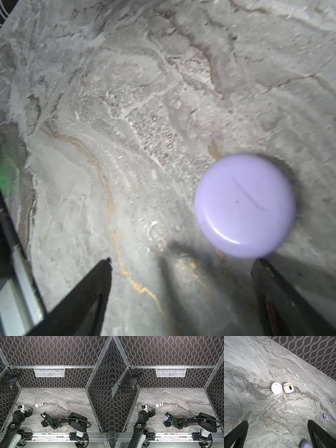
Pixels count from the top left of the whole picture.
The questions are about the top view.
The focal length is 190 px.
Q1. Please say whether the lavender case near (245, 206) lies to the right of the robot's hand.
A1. Yes

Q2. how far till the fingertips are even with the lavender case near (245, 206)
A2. 0.4 inches

